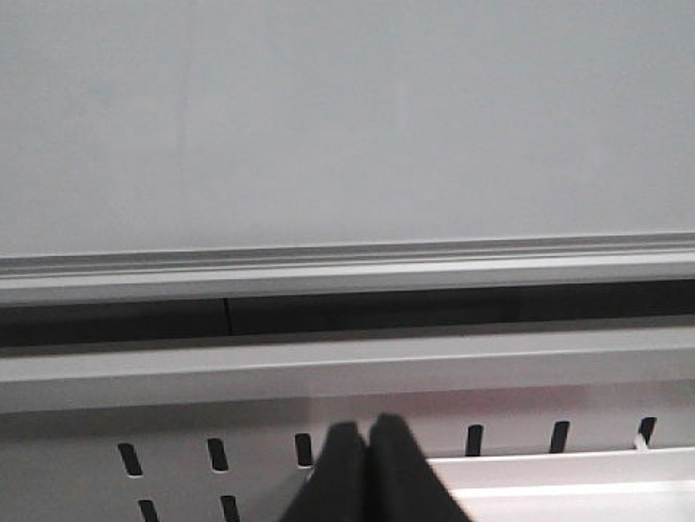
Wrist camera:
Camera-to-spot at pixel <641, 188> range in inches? 10.8
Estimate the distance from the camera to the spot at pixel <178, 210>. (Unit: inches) 10.6
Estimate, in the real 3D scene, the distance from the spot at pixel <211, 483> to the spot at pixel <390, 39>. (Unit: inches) 9.6
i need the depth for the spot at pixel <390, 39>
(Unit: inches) 9.4
